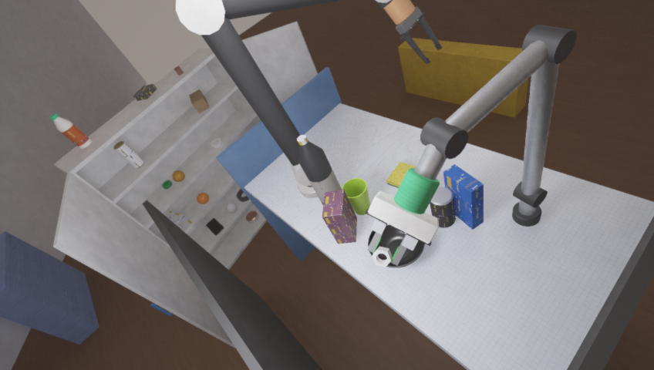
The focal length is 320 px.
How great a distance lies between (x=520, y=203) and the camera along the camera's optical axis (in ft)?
2.828

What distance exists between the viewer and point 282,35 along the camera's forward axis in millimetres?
1572

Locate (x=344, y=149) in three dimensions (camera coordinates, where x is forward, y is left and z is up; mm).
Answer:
(1363, -73, 148)

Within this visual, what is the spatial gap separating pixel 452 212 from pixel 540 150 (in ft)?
0.955

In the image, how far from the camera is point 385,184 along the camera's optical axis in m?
1.161

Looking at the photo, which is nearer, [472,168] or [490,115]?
[472,168]

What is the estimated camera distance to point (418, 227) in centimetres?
56.7

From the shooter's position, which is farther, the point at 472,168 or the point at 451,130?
the point at 472,168

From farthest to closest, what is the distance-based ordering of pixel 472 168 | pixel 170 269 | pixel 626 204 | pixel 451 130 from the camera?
pixel 170 269 > pixel 472 168 > pixel 626 204 > pixel 451 130

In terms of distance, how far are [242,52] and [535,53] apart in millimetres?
669

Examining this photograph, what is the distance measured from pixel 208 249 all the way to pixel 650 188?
7.402 feet

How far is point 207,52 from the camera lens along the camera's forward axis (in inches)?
65.79

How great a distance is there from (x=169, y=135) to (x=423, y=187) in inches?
58.95

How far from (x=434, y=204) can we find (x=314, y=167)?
1.224 feet

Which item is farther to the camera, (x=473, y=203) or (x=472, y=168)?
(x=472, y=168)

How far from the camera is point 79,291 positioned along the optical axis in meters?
2.210

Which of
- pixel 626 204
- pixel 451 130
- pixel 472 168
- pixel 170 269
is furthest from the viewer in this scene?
pixel 170 269

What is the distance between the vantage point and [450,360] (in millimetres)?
1323

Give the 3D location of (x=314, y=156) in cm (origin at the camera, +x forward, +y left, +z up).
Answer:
(99.8, 3.9, 8.7)

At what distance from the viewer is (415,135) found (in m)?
1.277

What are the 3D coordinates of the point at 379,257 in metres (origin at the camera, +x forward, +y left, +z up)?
(0.962, -0.157, -0.214)

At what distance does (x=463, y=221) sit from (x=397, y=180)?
10.14 inches

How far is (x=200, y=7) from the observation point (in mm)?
745
